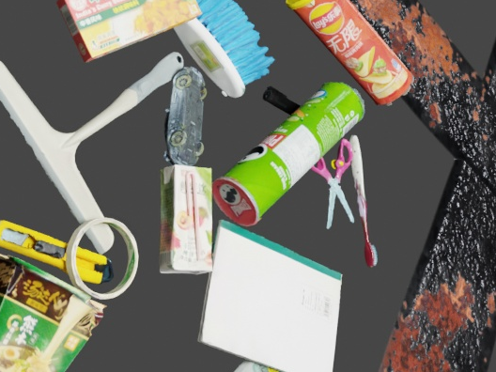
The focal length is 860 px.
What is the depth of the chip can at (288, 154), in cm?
109.3
